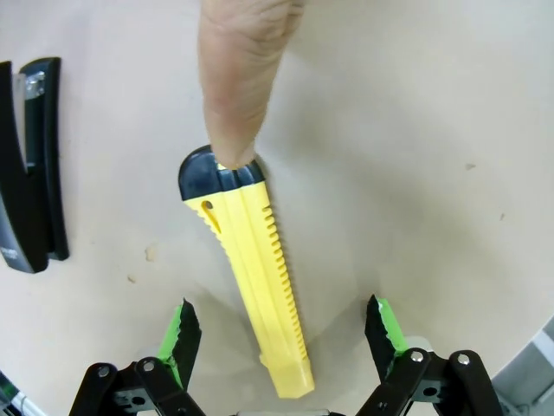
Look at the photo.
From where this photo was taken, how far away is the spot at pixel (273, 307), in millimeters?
The spot at pixel (273, 307) sits about 144 mm away.
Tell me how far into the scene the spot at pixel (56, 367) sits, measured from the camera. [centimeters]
I'd say 19.5 cm.
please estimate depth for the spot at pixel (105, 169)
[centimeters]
Estimated at 14.4 cm.
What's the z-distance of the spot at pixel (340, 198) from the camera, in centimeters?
Estimated at 13.5 cm.
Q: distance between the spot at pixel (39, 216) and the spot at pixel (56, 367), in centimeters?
The distance is about 15.0 cm.
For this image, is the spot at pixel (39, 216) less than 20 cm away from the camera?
yep
